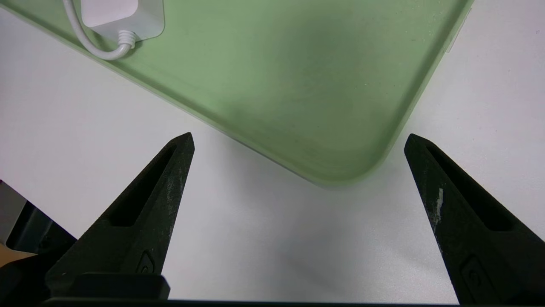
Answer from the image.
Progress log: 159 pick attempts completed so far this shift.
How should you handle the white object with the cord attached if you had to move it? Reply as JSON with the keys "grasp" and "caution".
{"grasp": "close the jaws gently on the sides of the hard white body", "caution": "do not pull or lift it by the cord"}
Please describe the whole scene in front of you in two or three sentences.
A green tray with raised edges and rounded corners lies on a plain white surface. A white object with a thick white cord is at its upper left, partly cut off by the edge of the view. Two dark gripper fingers reach in from the lower left and right, with nothing held between them.
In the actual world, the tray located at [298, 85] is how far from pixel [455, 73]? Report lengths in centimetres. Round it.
10 cm
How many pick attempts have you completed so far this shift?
159 pick attempts
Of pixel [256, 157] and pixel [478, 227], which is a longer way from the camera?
pixel [256, 157]
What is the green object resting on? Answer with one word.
Table
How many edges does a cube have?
12 edges
